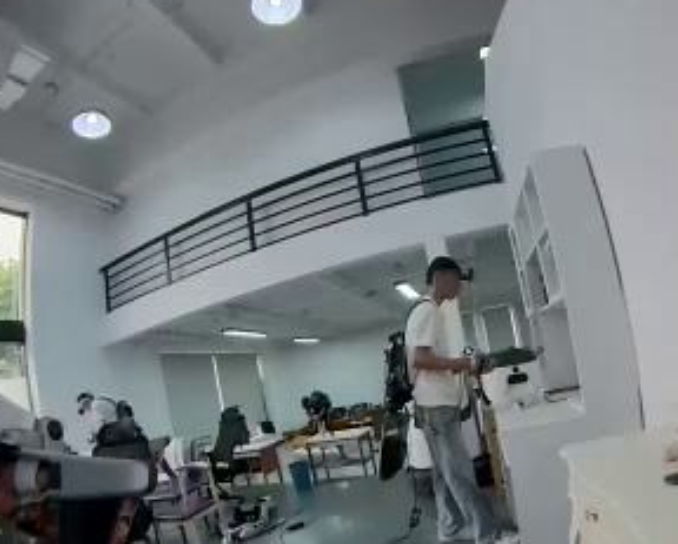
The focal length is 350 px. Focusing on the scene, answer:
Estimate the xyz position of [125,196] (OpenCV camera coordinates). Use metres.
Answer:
(-3.870, -1.509, 6.444)

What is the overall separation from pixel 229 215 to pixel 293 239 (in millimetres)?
1280

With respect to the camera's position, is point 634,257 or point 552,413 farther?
point 552,413

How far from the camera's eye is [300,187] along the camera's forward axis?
15.640 ft

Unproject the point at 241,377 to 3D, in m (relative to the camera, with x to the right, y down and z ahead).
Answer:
(-2.061, 2.087, 7.103)

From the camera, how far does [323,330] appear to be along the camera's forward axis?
21.723 feet

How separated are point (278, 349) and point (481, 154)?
5.261 meters

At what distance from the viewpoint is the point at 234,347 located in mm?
7303

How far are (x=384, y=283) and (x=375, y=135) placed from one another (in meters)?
2.124

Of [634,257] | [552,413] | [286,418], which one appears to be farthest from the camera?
[286,418]

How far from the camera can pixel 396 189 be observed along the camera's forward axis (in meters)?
4.209

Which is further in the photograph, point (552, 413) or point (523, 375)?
point (523, 375)

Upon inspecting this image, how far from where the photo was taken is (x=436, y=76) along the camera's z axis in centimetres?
467.2

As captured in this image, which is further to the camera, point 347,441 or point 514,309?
point 514,309

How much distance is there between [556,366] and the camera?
1772 millimetres

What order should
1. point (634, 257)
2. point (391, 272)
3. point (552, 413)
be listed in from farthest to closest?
1. point (391, 272)
2. point (552, 413)
3. point (634, 257)

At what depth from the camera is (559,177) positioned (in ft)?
4.507

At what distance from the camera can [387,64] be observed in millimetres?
4761

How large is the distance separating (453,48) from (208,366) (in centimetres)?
715.0

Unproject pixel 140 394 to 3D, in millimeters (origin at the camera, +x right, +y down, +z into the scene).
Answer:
(-3789, 2058, 6123)

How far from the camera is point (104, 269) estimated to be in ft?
20.450

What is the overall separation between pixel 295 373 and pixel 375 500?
14.461 feet

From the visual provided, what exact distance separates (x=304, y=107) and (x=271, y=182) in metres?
1.175
